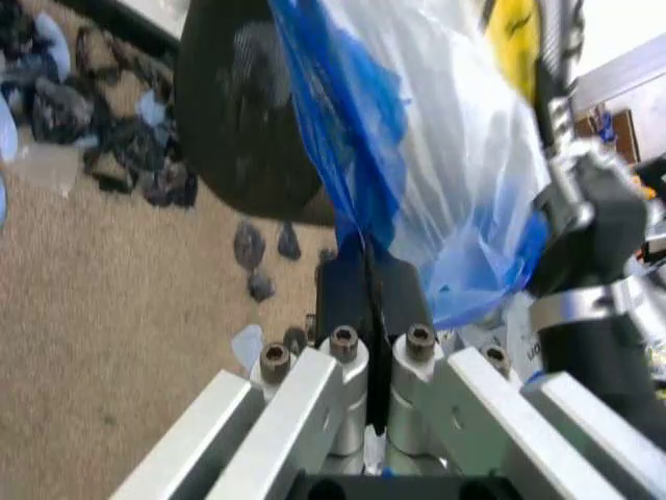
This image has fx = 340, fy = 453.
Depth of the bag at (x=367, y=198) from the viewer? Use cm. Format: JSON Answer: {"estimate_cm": 12.8}
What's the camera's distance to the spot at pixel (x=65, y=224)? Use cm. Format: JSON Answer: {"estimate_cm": 40.1}
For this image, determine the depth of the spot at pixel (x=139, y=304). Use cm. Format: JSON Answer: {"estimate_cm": 44.8}
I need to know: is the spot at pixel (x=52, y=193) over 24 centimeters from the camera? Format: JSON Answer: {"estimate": true}
